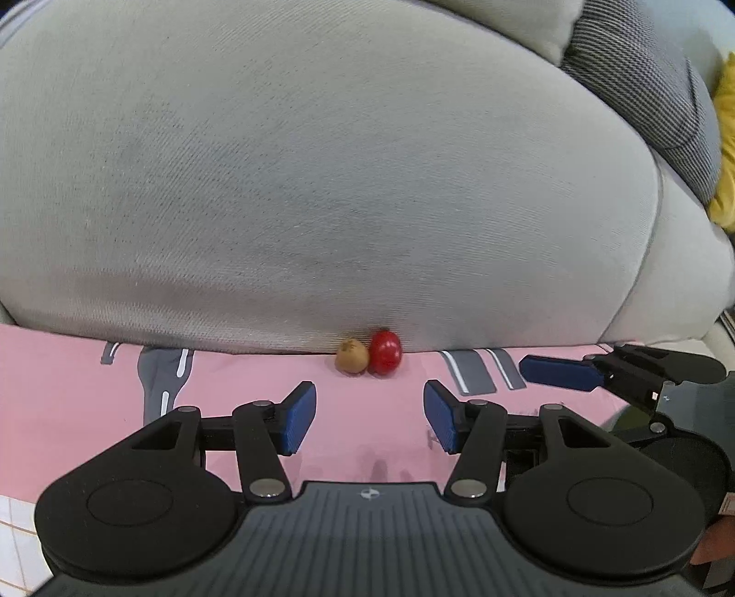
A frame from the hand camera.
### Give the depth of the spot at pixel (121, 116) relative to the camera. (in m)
around 0.152 m

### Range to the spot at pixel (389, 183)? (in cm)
around 22.7 cm

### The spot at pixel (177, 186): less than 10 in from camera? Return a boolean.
true

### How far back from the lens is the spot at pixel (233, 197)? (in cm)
around 20.2 cm

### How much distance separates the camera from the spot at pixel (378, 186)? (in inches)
around 8.9 in

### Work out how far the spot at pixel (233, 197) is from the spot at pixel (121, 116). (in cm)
around 10.3 cm

